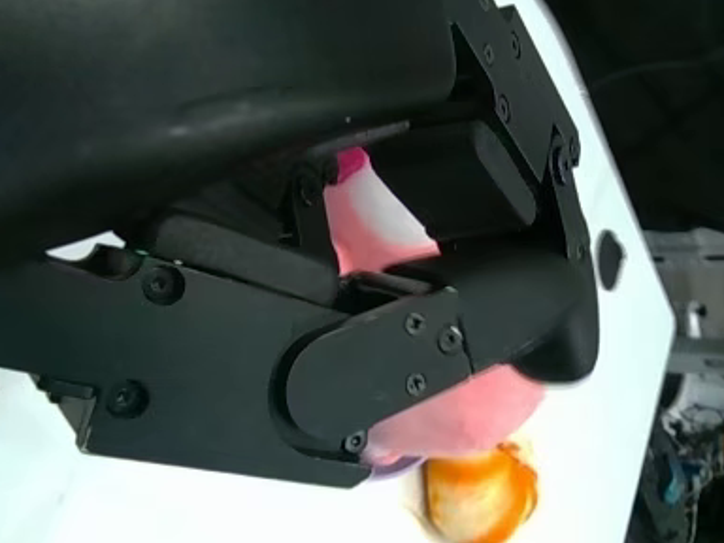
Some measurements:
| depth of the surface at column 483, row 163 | 0.12 m |
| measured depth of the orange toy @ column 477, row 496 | 0.44 m |
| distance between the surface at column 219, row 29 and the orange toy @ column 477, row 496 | 0.42 m |
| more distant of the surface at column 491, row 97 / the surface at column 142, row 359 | the surface at column 491, row 97 |
